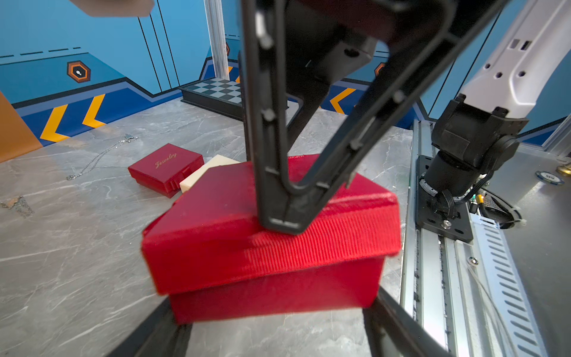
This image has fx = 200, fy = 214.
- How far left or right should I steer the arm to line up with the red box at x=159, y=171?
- left by 19.4 cm
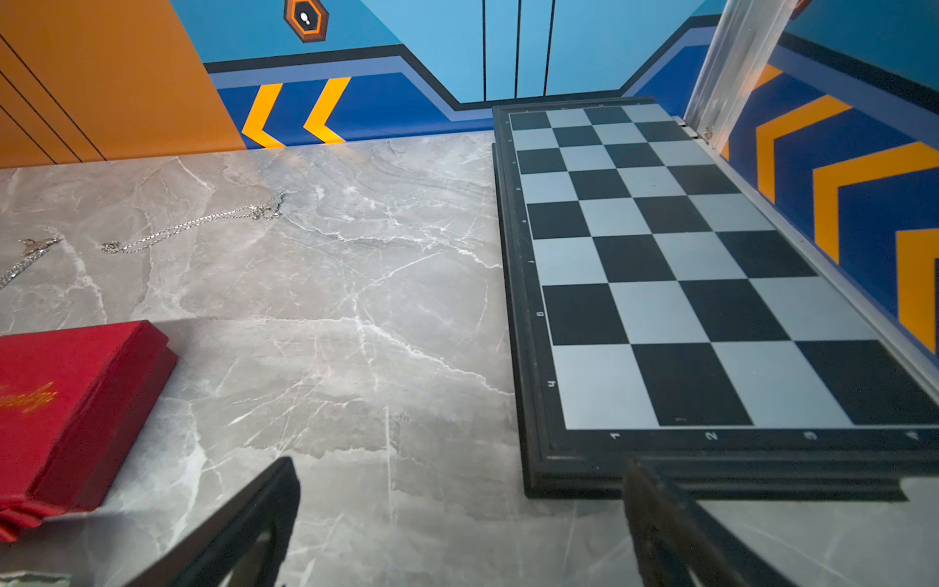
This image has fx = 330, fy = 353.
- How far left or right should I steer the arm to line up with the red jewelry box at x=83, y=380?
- left by 18.4 cm
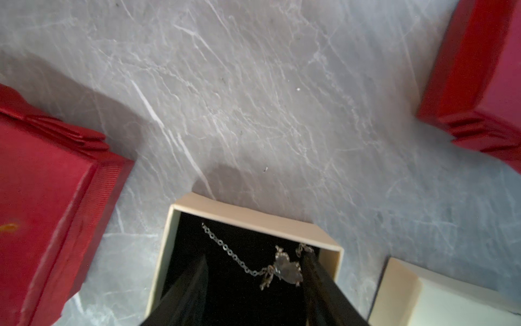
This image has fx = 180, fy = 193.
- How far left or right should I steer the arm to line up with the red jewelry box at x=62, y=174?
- left by 8.2 cm
